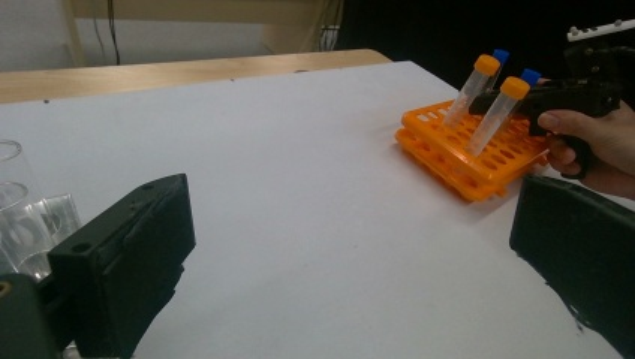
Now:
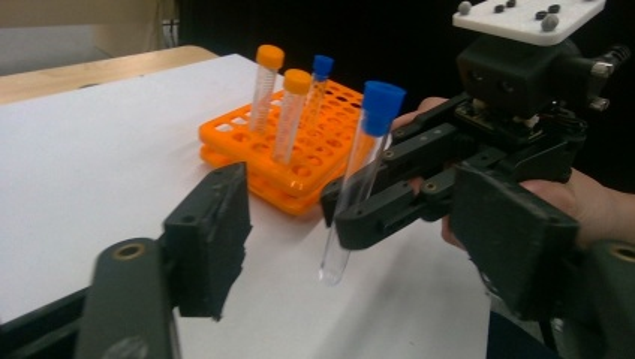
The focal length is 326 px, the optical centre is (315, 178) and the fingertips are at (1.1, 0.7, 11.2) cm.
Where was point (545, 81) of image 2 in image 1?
out of view
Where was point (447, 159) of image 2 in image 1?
out of view
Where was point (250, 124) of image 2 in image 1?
[445, 119]
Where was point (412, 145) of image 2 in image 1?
out of view
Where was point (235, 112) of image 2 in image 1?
[431, 107]
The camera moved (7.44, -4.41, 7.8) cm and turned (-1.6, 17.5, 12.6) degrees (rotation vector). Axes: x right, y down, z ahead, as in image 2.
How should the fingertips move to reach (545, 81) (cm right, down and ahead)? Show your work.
In image 1: out of view, so can't triangulate
Estimated depth ≈ 14.3 cm
Right of the camera = (x − centre x) × depth / focal length = (545 − 315) × 14.3 / 326 = 10.1 cm
Down from the camera = (y − centre y) × depth / focal length = (81 − 178) × 14.3 / 326 = -4.3 cm
From the fingertips = (right, down, depth) − fingertips = (10.1, -4.3, 14.3) − (1.1, 0.7, 11.2) = (9.0, -5.0, 3.1) cm
Between the fingers? no
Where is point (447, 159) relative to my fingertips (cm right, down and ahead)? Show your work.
In image 1: out of view, so can't triangulate
Estimated depth ≈ 18.6 cm
Right of the camera = (x − centre x) × depth / focal length = (447 − 315) × 18.6 / 326 = 7.5 cm
Down from the camera = (y − centre y) × depth / focal length = (159 − 178) × 18.6 / 326 = -1.1 cm
From the fingertips = (right, down, depth) − fingertips = (7.5, -1.1, 18.6) − (1.1, 0.7, 11.2) = (6.4, -1.8, 7.4) cm
Between the fingers? no
